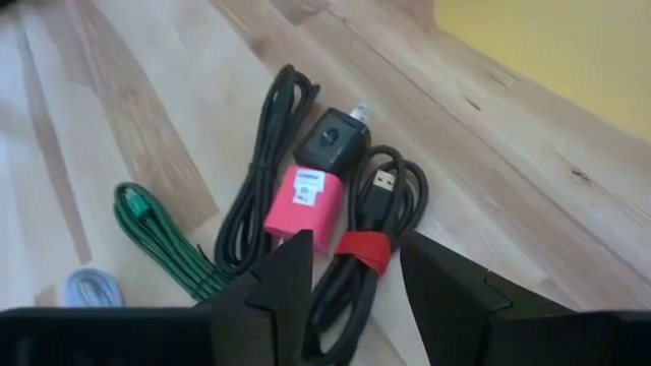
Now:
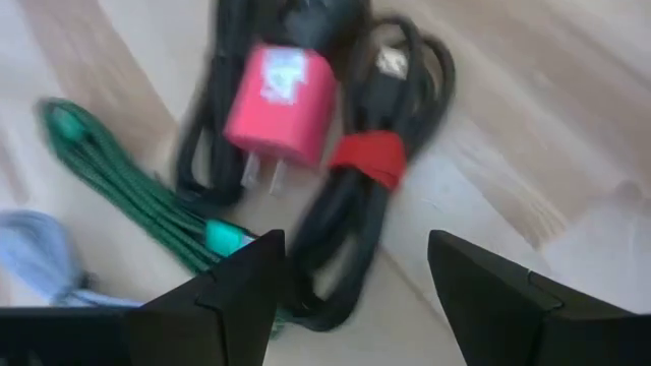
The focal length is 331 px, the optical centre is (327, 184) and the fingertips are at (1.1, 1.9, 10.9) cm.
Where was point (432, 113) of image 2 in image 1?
[411, 218]
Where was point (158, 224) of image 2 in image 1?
[202, 288]
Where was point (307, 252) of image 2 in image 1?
[318, 315]
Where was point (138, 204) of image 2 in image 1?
[186, 271]
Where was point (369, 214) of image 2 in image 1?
[364, 291]
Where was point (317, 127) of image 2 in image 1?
[329, 224]
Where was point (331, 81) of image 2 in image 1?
[341, 192]
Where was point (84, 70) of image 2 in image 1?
[150, 160]
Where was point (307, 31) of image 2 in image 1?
[327, 157]
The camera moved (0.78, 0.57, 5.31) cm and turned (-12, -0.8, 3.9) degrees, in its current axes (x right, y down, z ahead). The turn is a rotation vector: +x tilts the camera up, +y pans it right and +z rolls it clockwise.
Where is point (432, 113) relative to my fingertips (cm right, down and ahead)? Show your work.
In image 1: (411, 218)
Lens distortion: small
Without the rotation = (411, 218) rotated by (12, 0.8, -3.9) degrees = (416, 142)
Shift in y = 142 - 113 = 29 px
Pixels from centre = 142 - 184 = -42 px
Depth = (focal length * move down - pixels from centre * move ahead) / shift = (331 * 0.57 - (-42) * 5.31) / 29 = (188.67 - (-223.02)) / 29 = 411.69 / 29 = 14.2 cm
Right of the camera = (x - centre x) * depth / focal length = (432 - 327) * 14.2 / 331 = 4.5 cm
Down from the camera = (y - centre y) * depth / focal length = (113 - 184) * 14.2 / 331 = -3.0 cm
Offset = (right, down, depth) - fingertips = (4.5, -3.0, 14.2) - (1.1, 1.9, 10.9) = (3.4, -4.9, 3.3) cm
Would the fingertips close on that exact spot? no
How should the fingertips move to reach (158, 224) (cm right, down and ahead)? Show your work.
In image 1: (202, 288)
Lens distortion: small
Without the rotation = (202, 288) rotated by (12, 0.8, -3.9) degrees = (217, 223)
Shift in x = 217 - 158 = 59 px
Pixels from centre = 217 - 327 = -110 px
Depth = (focal length * move right - pixels from centre * move ahead) / shift = (331 * 0.78 - (-110) * 5.31) / 59 = (258.18 - (-584.1)) / 59 = 842.28 / 59 = 14.3 cm
Right of the camera = (x - centre x) * depth / focal length = (158 - 327) * 14.3 / 331 = -7.3 cm
Down from the camera = (y - centre y) * depth / focal length = (224 - 184) * 14.3 / 331 = 1.7 cm
Offset = (right, down, depth) - fingertips = (-7.3, 1.7, 14.3) - (1.1, 1.9, 10.9) = (-8.4, -0.2, 3.4) cm
Would the fingertips close on that exact spot? no
